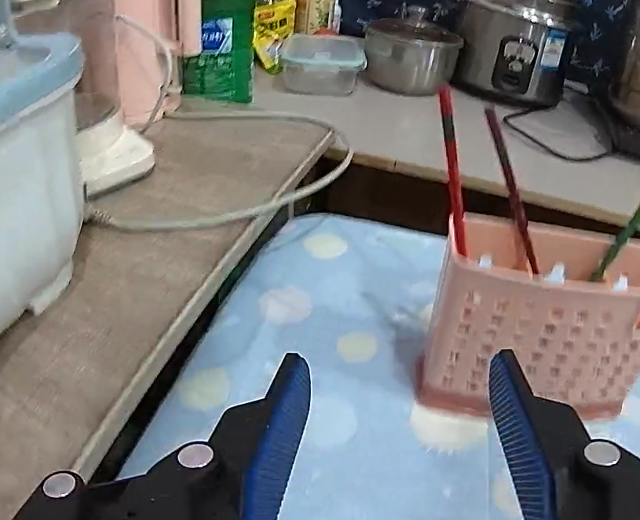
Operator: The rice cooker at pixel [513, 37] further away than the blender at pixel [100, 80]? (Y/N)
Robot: Y
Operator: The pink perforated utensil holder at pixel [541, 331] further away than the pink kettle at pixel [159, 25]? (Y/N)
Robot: N
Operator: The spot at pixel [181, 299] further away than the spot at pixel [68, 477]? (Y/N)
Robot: Y
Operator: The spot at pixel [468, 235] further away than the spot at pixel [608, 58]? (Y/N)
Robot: N
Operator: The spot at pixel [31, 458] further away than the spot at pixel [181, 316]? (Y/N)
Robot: N
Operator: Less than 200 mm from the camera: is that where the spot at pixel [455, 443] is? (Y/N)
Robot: N
